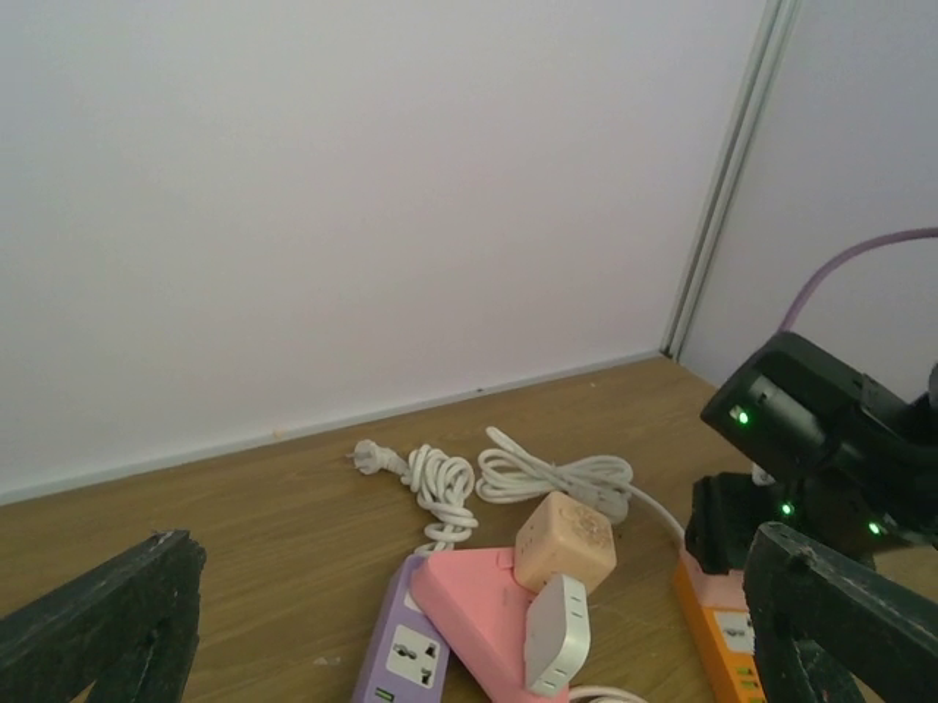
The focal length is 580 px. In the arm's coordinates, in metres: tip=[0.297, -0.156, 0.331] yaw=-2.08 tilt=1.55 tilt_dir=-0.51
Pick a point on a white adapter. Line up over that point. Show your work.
White adapter: pixel (559, 615)
Spot straight below the gripper: below the image
Gap right in the image ≈ 0.084 m
Gap up in the image ≈ 0.175 m
Image right, in the arm's axes = (cos(yaw), sin(yaw)) = (cos(-2.08), sin(-2.08)) = (-0.487, -0.873)
Image up, in the arm's axes = (-sin(yaw), cos(yaw)) = (0.873, -0.487)
Move = gap right × image right + gap up × image up = 0.084 × (-0.487, -0.873) + 0.175 × (0.873, -0.487) = (0.112, -0.159) m
Target = tip + move = (0.297, -0.156) + (0.112, -0.159) = (0.409, -0.315) m
Length of the move = √(0.112² + (-0.159)²) = 0.194 m
Already lined up (within 0.02 m)? 0.194 ≥ 0.02, so no
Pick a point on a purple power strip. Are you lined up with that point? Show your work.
Purple power strip: pixel (408, 655)
Spot straight below the gripper: below the image
Gap right in the image ≈ -0.005 m
Gap up in the image ≈ 0.179 m
Image right, in the arm's axes = (cos(yaw), sin(yaw)) = (cos(-2.08), sin(-2.08)) = (-0.487, -0.873)
Image up, in the arm's axes = (-sin(yaw), cos(yaw)) = (0.873, -0.487)
Move = gap right × image right + gap up × image up = -0.005 × (-0.487, -0.873) + 0.179 × (0.873, -0.487) = (0.159, -0.083) m
Target = tip + move = (0.297, -0.156) + (0.159, -0.083) = (0.456, -0.239) m
Length of the move = √(0.159² + (-0.083)²) = 0.179 m
Lined up (within 0.02 m)? 0.179 ≥ 0.02, so no
